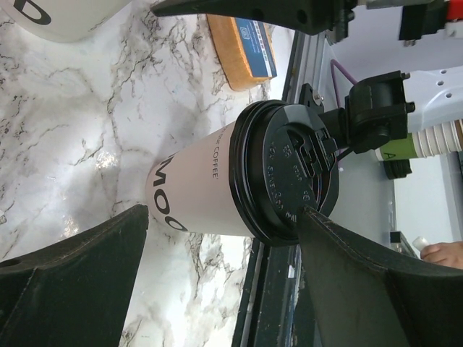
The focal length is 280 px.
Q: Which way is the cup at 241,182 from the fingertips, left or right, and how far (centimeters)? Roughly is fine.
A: 1 centimeter to the right.
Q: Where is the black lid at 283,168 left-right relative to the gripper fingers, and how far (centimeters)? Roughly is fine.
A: 3 centimeters to the right.
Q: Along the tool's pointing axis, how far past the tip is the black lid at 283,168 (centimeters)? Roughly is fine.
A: 2 centimeters.
